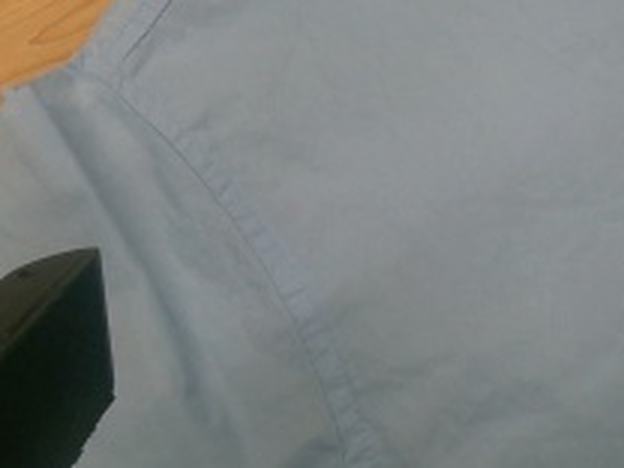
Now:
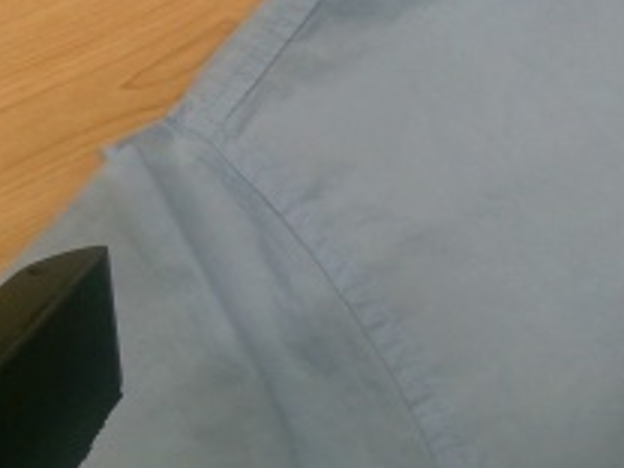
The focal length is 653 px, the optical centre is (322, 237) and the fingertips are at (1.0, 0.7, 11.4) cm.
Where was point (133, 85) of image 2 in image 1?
[40, 40]
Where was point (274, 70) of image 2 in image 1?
[167, 16]
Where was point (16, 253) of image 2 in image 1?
out of view
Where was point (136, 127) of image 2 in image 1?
[37, 72]
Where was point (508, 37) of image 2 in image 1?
out of view
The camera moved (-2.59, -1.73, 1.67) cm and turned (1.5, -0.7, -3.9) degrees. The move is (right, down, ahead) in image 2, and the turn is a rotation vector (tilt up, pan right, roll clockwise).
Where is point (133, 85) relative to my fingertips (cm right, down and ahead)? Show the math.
In image 1: (40, 40)
Lens distortion: small
Without the rotation = (40, 40) rotated by (-1.5, 0.7, 3.9) degrees = (65, 41)
Disparity in x = 65 - 133 = -68 px
Pixels from centre = 65 - 322 = -257 px
Depth = (focal length * move right - pixels from centre * move ahead) / disparity = (653 * (-2.59) - (-257) * 1.67) / (-68) = (-1691.27 - (-429.19)) / (-68) = -1262.08 / (-68) = 18.6 cm
Right of the camera = (x - centre x) * depth / focal length = (133 - 322) * 18.6 / 653 = -5.4 cm
Down from the camera = (y - centre y) * depth / focal length = (85 - 237) * 18.6 / 653 = -4.3 cm
From the fingertips = (right, down, depth) - fingertips = (-5.4, -4.3, 18.6) - (1.0, 0.7, 11.4) = (-6.4, -5.0, 7.2) cm
Between the fingers? no
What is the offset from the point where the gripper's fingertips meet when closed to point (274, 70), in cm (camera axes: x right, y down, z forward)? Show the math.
In image 1: (167, 16)
Lens distortion: small
Without the rotation = (167, 16) rotated by (-1.5, 0.7, 3.9) degrees = (191, 26)
Disparity in x = 191 - 274 = -83 px
Pixels from centre = 191 - 322 = -131 px
Depth = (focal length * move right - pixels from centre * move ahead) / disparity = (653 * (-2.59) - (-131) * 1.67) / (-83) = (-1691.27 - (-218.77)) / (-83) = -1472.5 / (-83) = 17.7 cm
Right of the camera = (x - centre x) * depth / focal length = (274 - 322) * 17.7 / 653 = -1.3 cm
Down from the camera = (y - centre y) * depth / focal length = (70 - 237) * 17.7 / 653 = -4.5 cm
From the fingertips = (right, down, depth) - fingertips = (-1.3, -4.5, 17.7) - (1.0, 0.7, 11.4) = (-2.3, -5.2, 6.3) cm
Between the fingers? no
